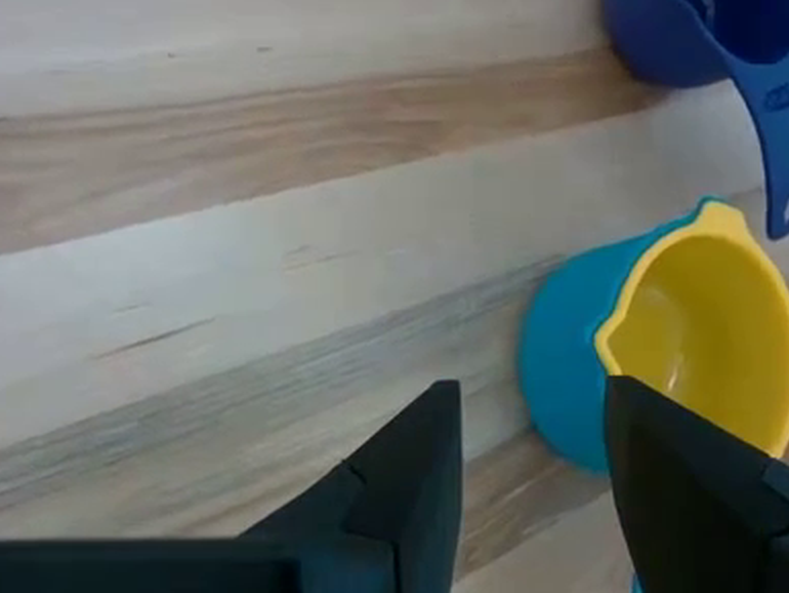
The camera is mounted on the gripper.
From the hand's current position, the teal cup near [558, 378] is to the right.
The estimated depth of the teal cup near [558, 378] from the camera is 20.5 cm.
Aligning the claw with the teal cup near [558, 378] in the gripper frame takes 1.6 cm right and 4.0 cm down.
